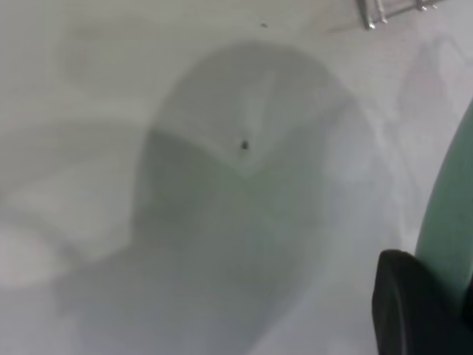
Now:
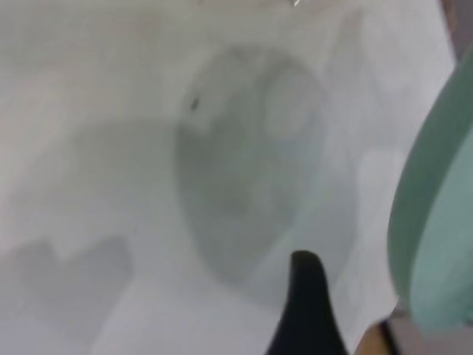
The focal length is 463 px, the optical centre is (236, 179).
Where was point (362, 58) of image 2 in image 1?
[437, 89]
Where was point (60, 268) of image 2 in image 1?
[67, 341]
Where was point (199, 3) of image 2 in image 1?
[253, 27]
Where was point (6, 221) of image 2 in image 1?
[4, 285]
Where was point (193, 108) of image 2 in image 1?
[240, 146]
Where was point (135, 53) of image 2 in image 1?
[175, 83]
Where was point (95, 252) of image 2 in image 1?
[113, 321]
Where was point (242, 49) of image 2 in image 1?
[299, 78]
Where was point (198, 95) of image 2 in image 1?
[246, 131]
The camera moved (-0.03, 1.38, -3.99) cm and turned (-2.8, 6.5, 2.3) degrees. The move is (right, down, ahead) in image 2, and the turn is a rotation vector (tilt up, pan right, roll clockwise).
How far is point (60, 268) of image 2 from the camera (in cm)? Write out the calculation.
Match in image 1: (67, 341)
Lens distortion: small
Corrected for the turn = (67, 341) rotated by (2.8, -6.5, -2.3) degrees = (15, 331)
Shift in y = 331 - 268 = 63 px
Pixels from centre = 331 - 179 = 152 px
Depth = (focal length * move down - pixels from centre * move ahead) / shift = (463 * 1.38 - 152 * (-3.99)) / 63 = (638.94 - (-606.48)) / 63 = 1245.42 / 63 = 19.8 cm
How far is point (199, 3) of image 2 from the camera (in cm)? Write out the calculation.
Match in image 1: (253, 27)
Lens distortion: small
Corrected for the turn = (253, 27) rotated by (2.8, -6.5, -2.3) degrees = (194, 1)
Shift in x = 194 - 199 = -5 px, too small to triangulate
Depth: about 28.0 cm
